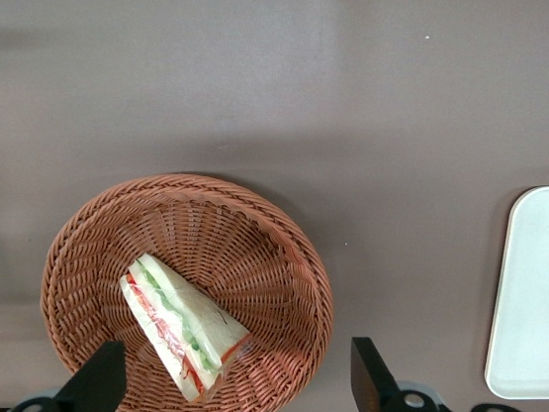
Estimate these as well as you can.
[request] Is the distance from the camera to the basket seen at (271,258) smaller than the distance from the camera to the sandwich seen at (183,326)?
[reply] No.
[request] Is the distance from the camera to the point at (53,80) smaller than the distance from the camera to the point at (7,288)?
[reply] Yes.
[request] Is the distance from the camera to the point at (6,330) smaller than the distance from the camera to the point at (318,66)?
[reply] No.
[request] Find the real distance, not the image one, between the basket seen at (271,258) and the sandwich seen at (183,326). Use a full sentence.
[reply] The actual distance between the basket seen at (271,258) and the sandwich seen at (183,326) is close to 11.8 cm.
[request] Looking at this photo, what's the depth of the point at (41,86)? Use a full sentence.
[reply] The range from the camera to the point at (41,86) is 38.2 cm.
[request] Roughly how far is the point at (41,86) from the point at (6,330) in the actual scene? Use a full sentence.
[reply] The direct distance between the point at (41,86) and the point at (6,330) works out to 29.6 cm.
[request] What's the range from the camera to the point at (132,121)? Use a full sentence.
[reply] From the lens, the point at (132,121) is about 39.2 cm away.
